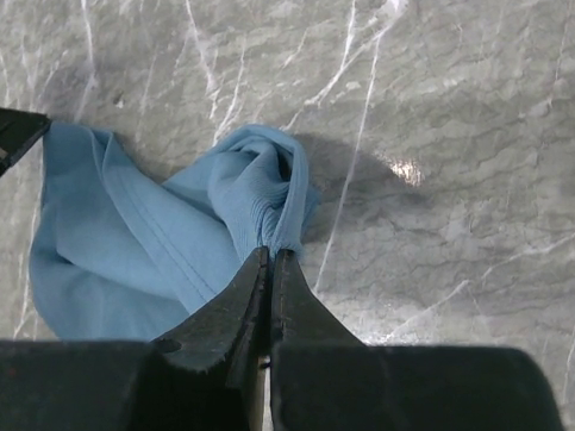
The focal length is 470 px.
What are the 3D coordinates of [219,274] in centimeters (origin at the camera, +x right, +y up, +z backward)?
(-4.4, -3.8, -30.4)

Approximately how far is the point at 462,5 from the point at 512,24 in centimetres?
3.0

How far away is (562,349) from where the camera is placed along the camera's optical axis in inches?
9.37

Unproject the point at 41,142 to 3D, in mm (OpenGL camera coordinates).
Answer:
(-230, 68, -433)

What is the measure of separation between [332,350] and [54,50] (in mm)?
472

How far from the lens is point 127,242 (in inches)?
13.76

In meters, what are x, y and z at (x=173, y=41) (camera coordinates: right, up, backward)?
(-0.088, 0.134, -0.355)

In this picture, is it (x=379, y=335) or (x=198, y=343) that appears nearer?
(x=198, y=343)

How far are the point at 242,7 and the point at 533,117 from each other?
205mm

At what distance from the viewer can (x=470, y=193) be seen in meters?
0.26

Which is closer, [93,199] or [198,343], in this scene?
[198,343]

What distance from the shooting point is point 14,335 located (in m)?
0.46

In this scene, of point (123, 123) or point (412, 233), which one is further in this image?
point (123, 123)

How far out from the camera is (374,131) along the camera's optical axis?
282 millimetres

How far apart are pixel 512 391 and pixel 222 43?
13.27 inches

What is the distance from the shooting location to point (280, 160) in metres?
0.28

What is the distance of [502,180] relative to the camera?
9.82 inches

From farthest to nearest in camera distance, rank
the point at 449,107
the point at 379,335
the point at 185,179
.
the point at 185,179, the point at 379,335, the point at 449,107

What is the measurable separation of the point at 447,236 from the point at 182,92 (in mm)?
218

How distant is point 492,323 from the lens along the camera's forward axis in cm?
25.3

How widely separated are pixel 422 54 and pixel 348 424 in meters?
0.27

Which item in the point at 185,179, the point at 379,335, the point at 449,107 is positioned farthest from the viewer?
the point at 185,179

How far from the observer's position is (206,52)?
1.116 feet
